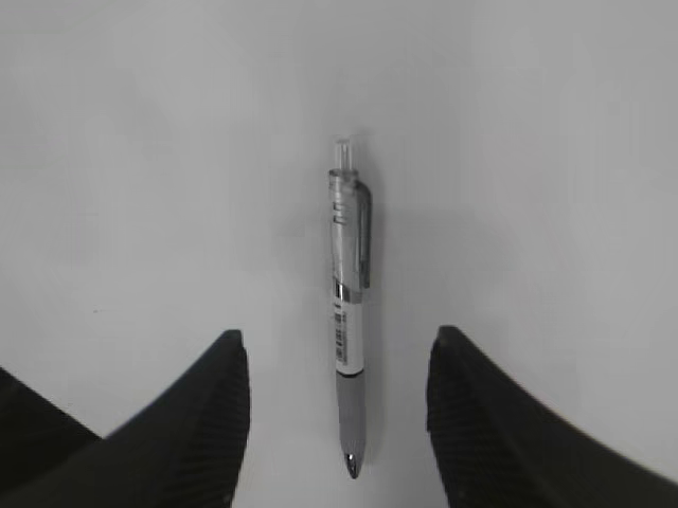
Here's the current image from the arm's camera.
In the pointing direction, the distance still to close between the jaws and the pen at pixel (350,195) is 8.1 cm.
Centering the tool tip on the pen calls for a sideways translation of 0.7 cm to the right.
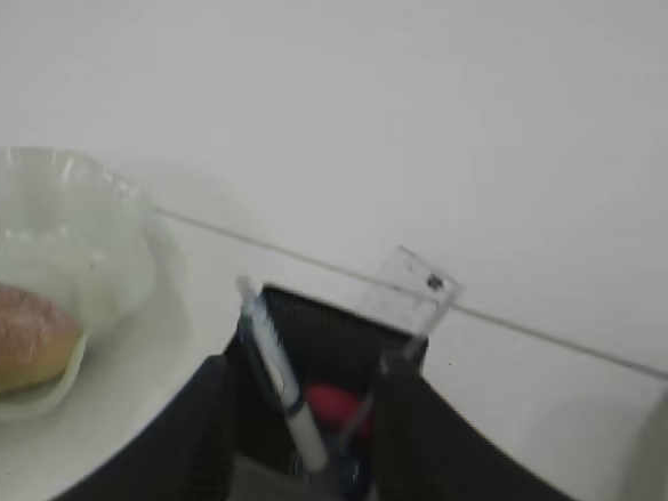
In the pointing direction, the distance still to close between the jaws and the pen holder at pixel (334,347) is 10.9 cm.
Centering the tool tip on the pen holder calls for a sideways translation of 1.7 cm to the right.
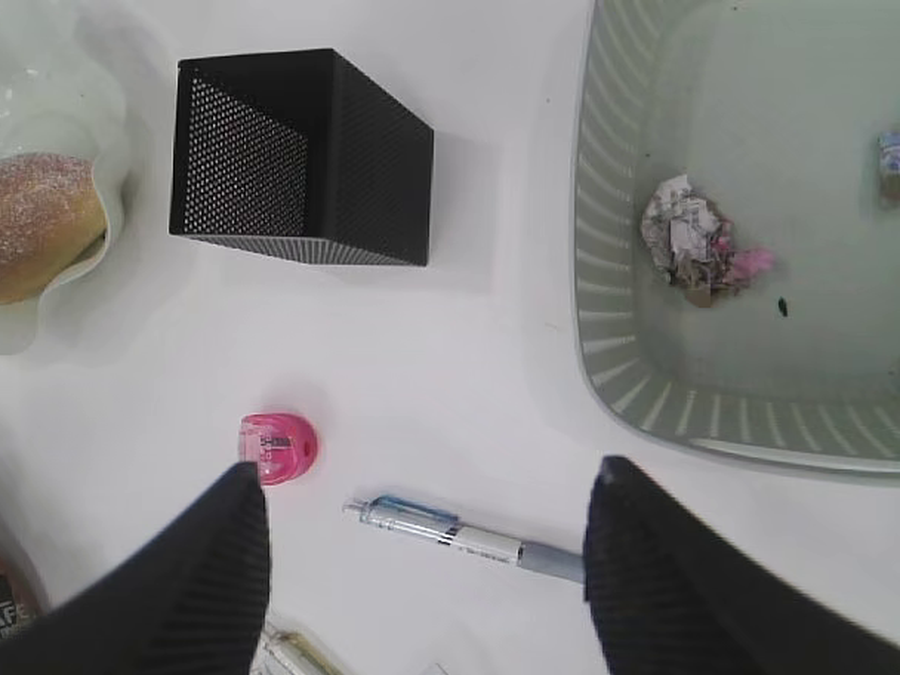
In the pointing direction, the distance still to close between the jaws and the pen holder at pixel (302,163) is 28.9 cm.
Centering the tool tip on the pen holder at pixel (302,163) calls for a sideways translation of 5.8 cm to the left.
